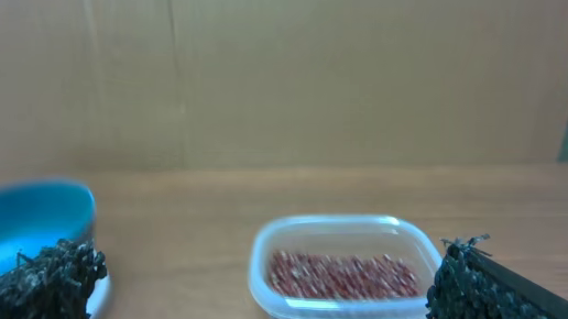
[request] Looking at this frame, how far are the fingertips from the small blue scoop? (in cm) Reply in plain English.
[reply] The gap between the jaw tips and the small blue scoop is about 39.7 cm.
